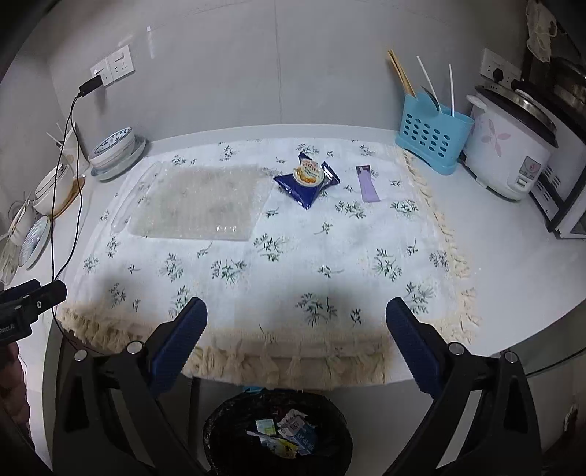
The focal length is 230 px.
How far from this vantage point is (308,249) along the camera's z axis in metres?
0.286

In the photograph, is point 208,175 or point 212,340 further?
point 208,175

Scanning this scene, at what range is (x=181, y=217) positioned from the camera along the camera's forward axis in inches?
12.93

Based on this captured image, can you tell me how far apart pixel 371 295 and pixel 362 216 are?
0.393 feet

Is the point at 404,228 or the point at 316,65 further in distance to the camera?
the point at 316,65

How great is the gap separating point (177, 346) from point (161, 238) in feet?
0.936

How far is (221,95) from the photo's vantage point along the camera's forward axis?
450 millimetres

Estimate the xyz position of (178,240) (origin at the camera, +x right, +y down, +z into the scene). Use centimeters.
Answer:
(-17.8, 0.2, 30.1)

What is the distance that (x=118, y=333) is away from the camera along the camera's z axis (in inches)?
8.08

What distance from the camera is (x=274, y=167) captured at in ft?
1.314

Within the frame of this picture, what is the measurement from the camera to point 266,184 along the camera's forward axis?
1.204ft

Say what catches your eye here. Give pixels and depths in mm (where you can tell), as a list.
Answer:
- snack packet [307, 179]: 324 mm
- cloth [293, 256]: 280 mm
- clear bubble sheet [198, 200]
- bin [278, 436]
- cooker [507, 154]
- small wrapper [368, 184]: 361 mm

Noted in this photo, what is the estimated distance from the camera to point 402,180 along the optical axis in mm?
363

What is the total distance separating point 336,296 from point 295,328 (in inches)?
2.30

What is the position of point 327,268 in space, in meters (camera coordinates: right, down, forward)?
(0.034, 0.036, 0.266)

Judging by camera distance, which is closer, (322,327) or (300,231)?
(322,327)

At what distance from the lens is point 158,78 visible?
0.383 m

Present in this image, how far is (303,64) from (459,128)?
35.6 centimetres
